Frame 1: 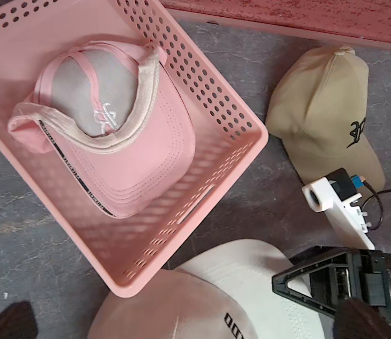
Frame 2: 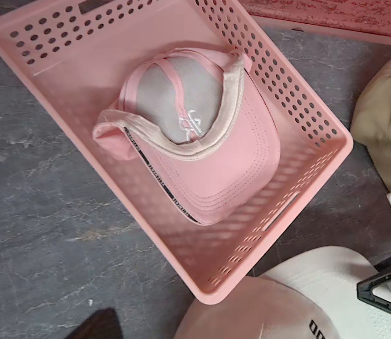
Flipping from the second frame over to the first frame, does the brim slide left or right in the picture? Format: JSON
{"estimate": "left"}
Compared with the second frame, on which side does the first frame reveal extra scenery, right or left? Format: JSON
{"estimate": "right"}
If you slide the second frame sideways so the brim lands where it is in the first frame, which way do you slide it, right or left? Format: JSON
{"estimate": "left"}
